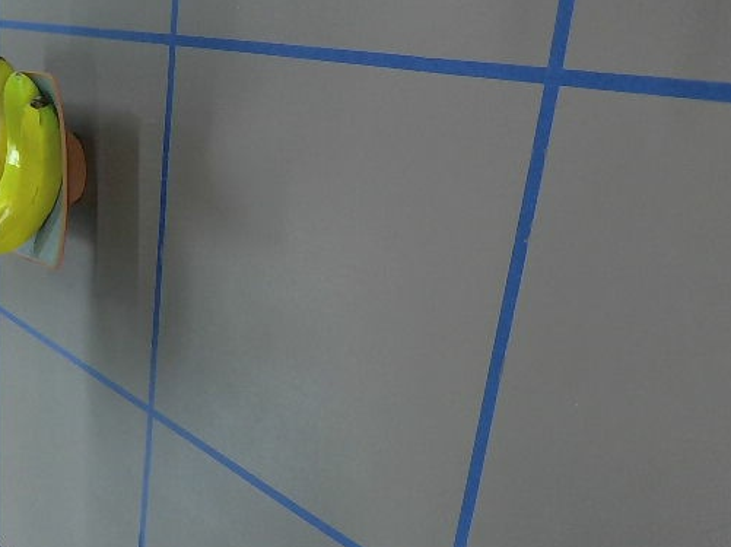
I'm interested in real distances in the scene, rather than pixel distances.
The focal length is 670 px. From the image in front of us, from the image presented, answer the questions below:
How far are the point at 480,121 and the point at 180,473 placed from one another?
51.1 centimetres

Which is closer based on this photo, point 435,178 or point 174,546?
point 435,178

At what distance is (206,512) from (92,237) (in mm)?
344

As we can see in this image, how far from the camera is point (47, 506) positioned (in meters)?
0.97

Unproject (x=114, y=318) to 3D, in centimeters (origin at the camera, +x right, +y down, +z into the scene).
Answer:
(-29.3, 5.3, 78.7)

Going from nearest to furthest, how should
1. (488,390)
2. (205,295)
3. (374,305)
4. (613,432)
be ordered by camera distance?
1. (613,432)
2. (488,390)
3. (374,305)
4. (205,295)

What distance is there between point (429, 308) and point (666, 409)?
0.17 m

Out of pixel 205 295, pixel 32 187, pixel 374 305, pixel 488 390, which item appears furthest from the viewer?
pixel 32 187

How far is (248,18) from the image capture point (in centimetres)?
58.5

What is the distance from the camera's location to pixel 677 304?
0.39 m

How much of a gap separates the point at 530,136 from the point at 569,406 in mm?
176

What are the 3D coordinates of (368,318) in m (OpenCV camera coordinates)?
(0.002, 0.036, 0.538)

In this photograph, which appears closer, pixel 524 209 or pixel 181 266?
pixel 524 209

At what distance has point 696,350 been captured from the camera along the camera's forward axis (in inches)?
15.08

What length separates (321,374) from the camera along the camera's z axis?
22.80 inches

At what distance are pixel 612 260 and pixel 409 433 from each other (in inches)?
8.34

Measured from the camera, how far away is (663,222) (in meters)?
0.39

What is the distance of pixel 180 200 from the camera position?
0.68 m

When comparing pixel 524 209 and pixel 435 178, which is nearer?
pixel 524 209

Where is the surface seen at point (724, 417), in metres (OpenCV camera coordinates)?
(0.201, 0.081, 0.378)

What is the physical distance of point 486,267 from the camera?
18.27 inches

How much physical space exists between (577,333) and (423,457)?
164mm

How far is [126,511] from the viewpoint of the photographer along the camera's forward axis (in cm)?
81.9
